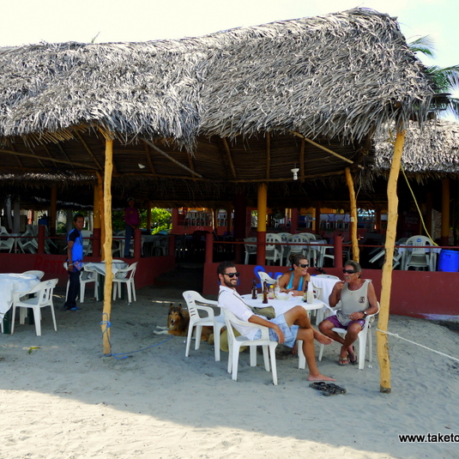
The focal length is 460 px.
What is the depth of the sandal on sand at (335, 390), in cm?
414.6
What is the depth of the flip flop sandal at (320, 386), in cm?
424.0
